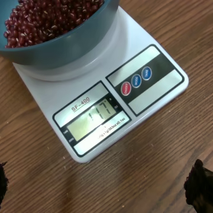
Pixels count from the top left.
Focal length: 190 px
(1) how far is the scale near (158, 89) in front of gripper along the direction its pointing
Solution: approximately 12.3 cm
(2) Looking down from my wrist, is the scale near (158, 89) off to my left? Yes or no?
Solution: no
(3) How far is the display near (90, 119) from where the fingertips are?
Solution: approximately 11.2 cm
